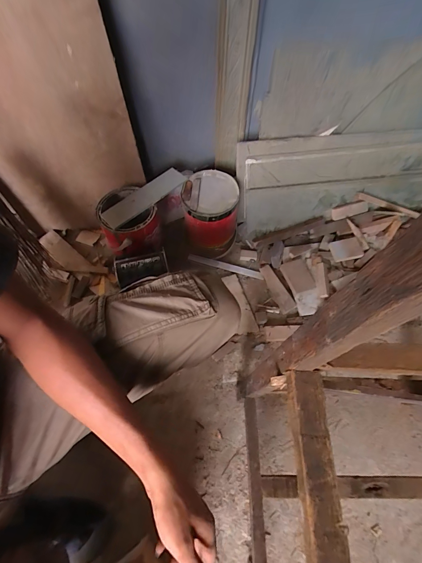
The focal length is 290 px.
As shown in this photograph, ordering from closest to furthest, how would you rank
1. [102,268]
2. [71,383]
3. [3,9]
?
[71,383] < [3,9] < [102,268]

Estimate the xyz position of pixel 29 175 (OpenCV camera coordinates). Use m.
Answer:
(-0.458, -0.267, 0.730)

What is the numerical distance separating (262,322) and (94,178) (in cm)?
57.5

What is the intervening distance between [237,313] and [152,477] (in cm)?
25.3

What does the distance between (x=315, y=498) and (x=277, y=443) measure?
0.419 metres

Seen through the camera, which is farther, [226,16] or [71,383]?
[226,16]

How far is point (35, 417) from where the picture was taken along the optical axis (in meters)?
0.401

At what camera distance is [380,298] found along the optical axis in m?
0.153

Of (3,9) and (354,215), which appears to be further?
(354,215)

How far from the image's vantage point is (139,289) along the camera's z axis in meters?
0.467

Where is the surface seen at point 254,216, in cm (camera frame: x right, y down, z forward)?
(12.6, -19.0, 85.0)

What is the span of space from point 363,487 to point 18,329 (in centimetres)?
58.0

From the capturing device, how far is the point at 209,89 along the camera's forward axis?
2.376ft

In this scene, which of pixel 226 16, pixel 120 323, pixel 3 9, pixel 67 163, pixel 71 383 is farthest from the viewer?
pixel 67 163

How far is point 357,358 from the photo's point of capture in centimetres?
29.4

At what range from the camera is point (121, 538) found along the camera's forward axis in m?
0.550

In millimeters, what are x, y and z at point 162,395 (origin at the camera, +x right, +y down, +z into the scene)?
(-114, 264, 674)

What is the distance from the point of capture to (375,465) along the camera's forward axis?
60.1 centimetres

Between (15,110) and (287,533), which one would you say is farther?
(15,110)

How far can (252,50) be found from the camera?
635 mm

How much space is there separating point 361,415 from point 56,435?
607mm

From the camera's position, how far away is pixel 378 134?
0.778 m

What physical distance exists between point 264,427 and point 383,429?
0.258m
